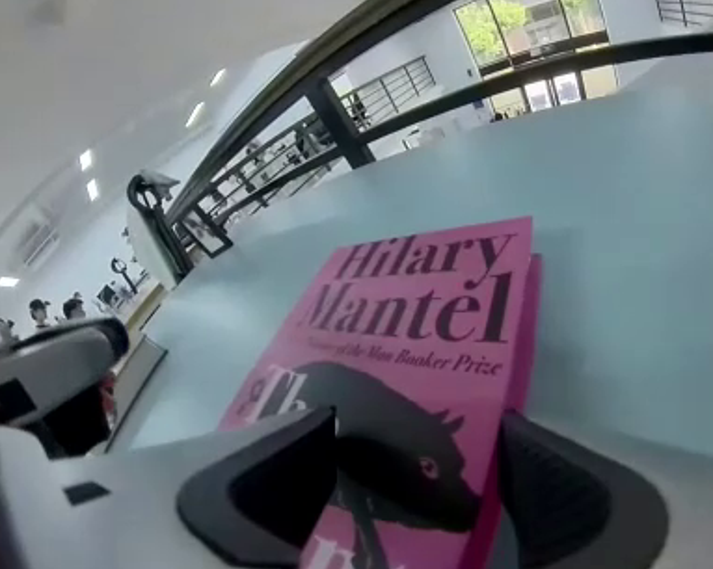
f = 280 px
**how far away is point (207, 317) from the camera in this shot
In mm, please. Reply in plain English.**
That's 478 mm.

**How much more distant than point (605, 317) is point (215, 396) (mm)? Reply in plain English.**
175 mm farther.

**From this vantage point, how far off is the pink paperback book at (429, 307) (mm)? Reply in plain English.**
Maybe 120 mm.

